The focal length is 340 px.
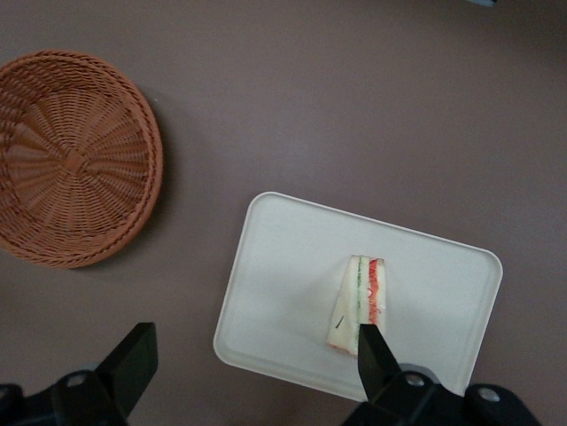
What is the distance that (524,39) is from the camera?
0.484 metres

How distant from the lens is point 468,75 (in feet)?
1.605

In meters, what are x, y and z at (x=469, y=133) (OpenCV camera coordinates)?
(0.265, -0.121, 0.492)

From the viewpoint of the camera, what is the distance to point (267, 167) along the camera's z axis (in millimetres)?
506

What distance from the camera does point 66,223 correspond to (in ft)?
1.666

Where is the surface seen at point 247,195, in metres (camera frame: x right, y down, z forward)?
(-0.057, -0.032, 0.508)

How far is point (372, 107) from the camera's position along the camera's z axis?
1.628 feet

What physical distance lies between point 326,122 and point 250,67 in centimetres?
13.8

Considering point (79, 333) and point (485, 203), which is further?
point (79, 333)

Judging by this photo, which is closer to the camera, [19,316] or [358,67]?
[358,67]

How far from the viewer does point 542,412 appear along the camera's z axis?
500mm

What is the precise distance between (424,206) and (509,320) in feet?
0.683

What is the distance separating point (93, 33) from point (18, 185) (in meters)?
0.253

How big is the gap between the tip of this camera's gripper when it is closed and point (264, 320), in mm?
364

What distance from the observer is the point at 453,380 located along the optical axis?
0.503 metres

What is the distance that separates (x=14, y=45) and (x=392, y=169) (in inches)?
23.32

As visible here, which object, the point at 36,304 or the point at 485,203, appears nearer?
the point at 485,203

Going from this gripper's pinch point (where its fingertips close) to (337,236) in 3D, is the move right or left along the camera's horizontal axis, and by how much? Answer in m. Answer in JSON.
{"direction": "right", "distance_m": 0.087}

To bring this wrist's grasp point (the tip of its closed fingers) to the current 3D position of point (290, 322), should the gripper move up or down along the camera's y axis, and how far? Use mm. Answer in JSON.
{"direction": "down", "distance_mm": 104}

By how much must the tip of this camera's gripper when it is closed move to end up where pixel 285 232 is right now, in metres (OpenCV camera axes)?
(0.012, -0.030, 0.343)

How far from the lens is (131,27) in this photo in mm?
506

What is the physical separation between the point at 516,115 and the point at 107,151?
59.5 cm

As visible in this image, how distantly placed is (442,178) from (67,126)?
55.5 centimetres

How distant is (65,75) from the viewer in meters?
0.479

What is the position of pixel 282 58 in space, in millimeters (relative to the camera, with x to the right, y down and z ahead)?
(-6, -232, 499)
